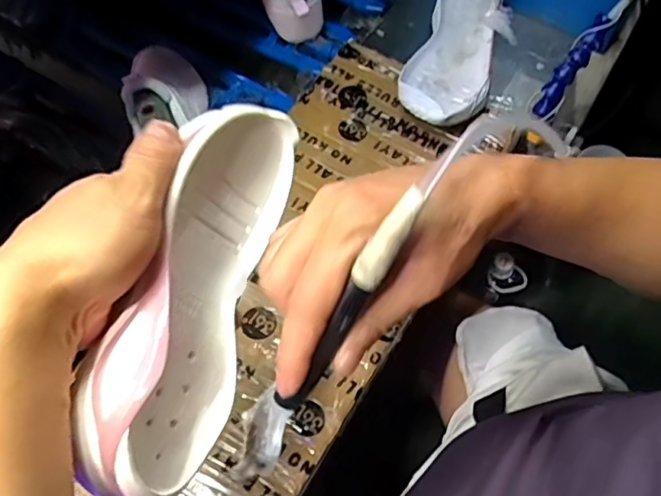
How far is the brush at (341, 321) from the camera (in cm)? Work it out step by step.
Edges: (407, 189), (238, 479)
Actual span across the view ≈ 16.3 cm
Span in the image = √((407 − 238)² + (479 − 189)²) = 336 px
Focal length ≈ 570 px
Depth = focal length × actual span ÷ span in the image = 570 × 16.3 ÷ 336 = 27.7 cm
